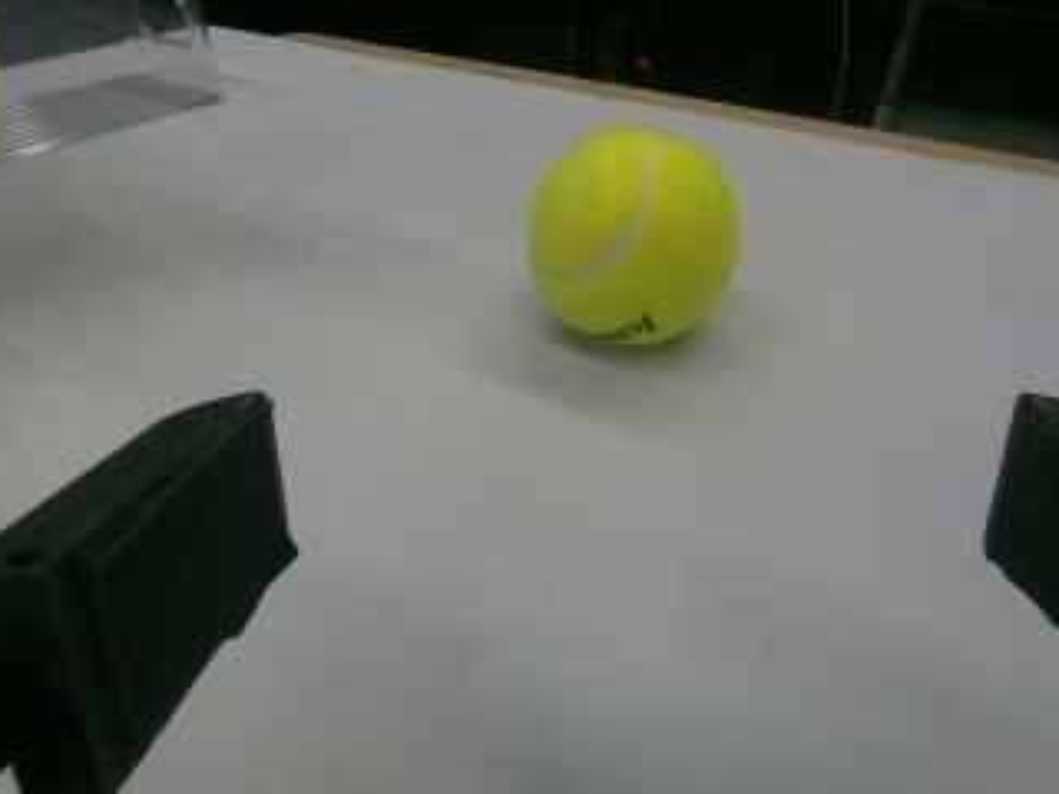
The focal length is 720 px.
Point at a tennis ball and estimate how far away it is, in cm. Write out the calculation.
Position in the image: (630, 216)
Opposite edges: (633, 130), (633, 342)
Apparent size = 342 - 130 = 212 px
Actual size ≈ 6.1 cm
Distance = focal length * actual size / apparent size = 720 * 6.1 / 212 = 20.7 cm
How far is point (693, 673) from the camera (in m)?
0.148
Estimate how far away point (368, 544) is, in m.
0.172
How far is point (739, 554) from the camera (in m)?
0.173
